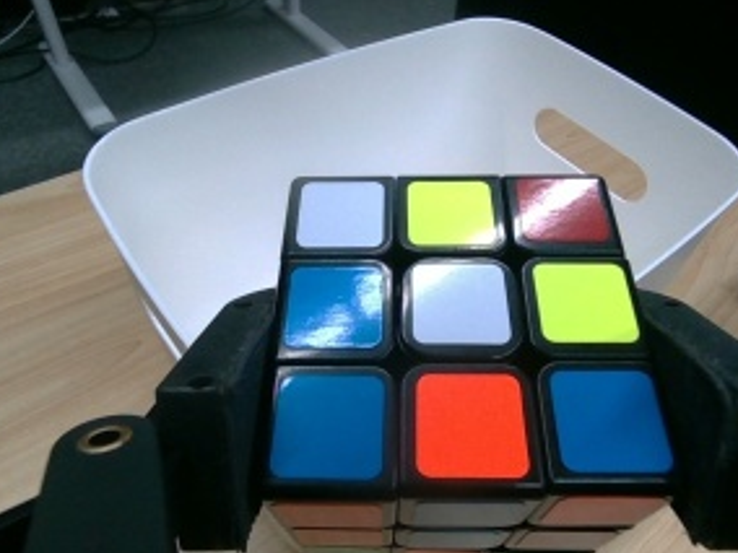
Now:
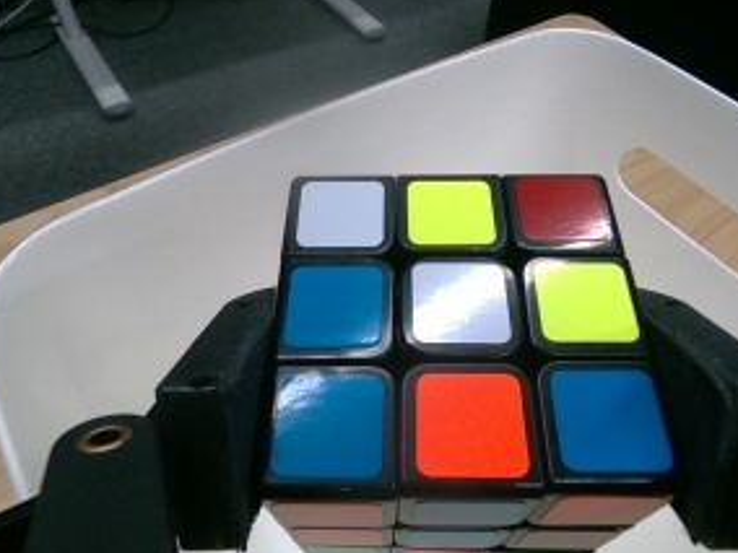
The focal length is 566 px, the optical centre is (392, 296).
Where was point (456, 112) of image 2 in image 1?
[409, 79]
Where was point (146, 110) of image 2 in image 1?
hidden
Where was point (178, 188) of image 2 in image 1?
[211, 112]
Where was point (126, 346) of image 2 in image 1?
[167, 233]
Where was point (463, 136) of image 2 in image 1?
[416, 99]
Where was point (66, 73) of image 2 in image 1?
[53, 96]
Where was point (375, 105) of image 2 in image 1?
[349, 66]
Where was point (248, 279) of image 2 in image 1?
[255, 195]
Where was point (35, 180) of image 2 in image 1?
hidden
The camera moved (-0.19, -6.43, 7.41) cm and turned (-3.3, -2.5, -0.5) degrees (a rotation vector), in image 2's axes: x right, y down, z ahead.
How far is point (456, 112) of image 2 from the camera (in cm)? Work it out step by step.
In image 1: (409, 79)
Lens distortion: small
Without the rotation = (409, 79) rotated by (3.3, 2.5, 0.5) degrees = (437, 40)
Disparity in y = 40 − 112 = -72 px
Pixels from centre = 40 − 296 = -256 px
Depth = (focal length × move down − pixels from centre × move ahead) ÷ disparity = (566 × (-6.43) − (-256) × 7.41) ÷ (-72) = (-3639.38 − (-1896.96)) ÷ (-72) = -1742.42 ÷ (-72) = 24.2 cm
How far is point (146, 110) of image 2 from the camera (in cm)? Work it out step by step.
In image 1: hidden, so can't triangulate
Depth ≈ 140.4 cm
